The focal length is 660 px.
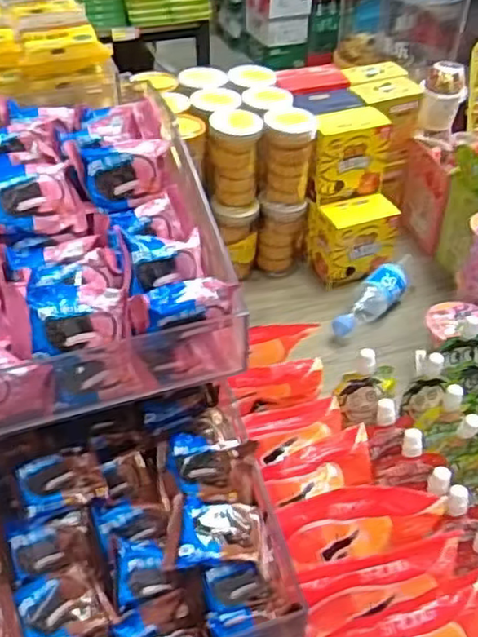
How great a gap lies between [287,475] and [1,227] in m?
0.365

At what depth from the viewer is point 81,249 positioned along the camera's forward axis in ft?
1.632

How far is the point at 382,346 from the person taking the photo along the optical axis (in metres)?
1.038

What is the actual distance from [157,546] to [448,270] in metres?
0.853

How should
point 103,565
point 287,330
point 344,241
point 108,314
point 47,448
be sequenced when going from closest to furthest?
point 108,314 → point 103,565 → point 47,448 → point 287,330 → point 344,241

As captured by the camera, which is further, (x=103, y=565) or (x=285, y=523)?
(x=285, y=523)

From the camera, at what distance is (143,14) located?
213.6cm

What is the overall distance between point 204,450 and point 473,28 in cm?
257.9

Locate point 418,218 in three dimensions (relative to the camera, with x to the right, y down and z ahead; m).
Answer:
(0.341, -0.185, 1.255)

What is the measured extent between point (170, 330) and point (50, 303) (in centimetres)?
8.2

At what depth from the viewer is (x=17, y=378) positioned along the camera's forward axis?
43.9 cm

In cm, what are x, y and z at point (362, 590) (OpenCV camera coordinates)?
(11.1, 24.5, 57.1)

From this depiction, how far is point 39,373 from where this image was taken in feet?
1.484

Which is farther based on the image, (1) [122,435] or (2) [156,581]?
(1) [122,435]

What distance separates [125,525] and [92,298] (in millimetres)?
188

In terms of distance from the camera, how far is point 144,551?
0.501 meters

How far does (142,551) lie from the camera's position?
501mm

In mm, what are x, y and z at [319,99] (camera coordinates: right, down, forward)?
(138, -369, 1144)

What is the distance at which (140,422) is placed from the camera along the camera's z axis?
1.831 feet

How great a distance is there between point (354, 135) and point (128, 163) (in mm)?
621

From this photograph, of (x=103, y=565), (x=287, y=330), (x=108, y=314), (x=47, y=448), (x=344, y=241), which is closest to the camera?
(x=108, y=314)

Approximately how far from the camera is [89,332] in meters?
0.448

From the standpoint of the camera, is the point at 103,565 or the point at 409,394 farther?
the point at 409,394
